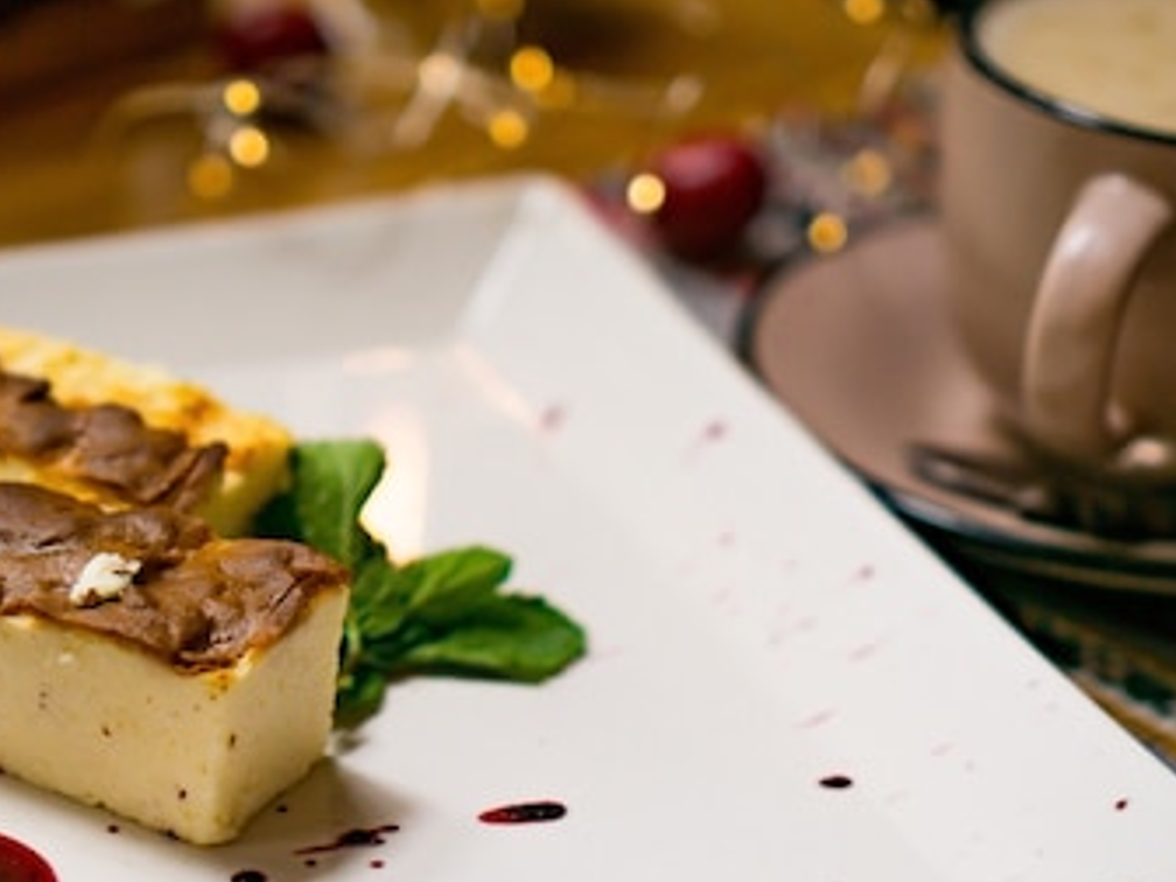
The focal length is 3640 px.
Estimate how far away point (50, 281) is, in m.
0.621
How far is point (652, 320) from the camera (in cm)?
61.6
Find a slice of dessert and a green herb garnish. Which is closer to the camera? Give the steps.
Slice of dessert: at (120, 656), depth ~ 49.2 cm
Green herb garnish: at (414, 589), depth ~ 54.5 cm
Comparison: 49.2 < 54.5
Answer: slice of dessert
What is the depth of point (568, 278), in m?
0.633
